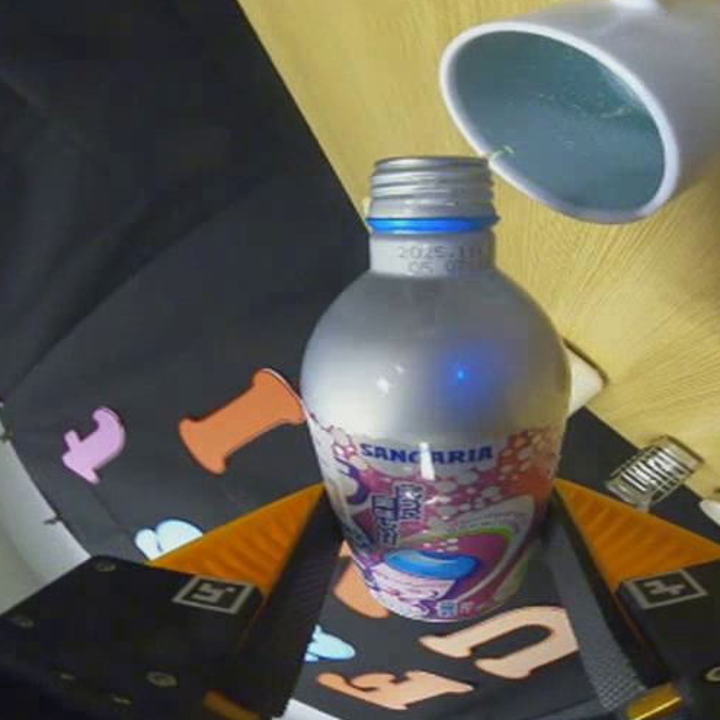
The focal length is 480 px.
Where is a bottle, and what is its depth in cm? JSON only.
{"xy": [434, 364], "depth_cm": 8.8}
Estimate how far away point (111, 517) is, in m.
0.692
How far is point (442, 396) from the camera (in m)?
0.087
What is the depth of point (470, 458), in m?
0.091
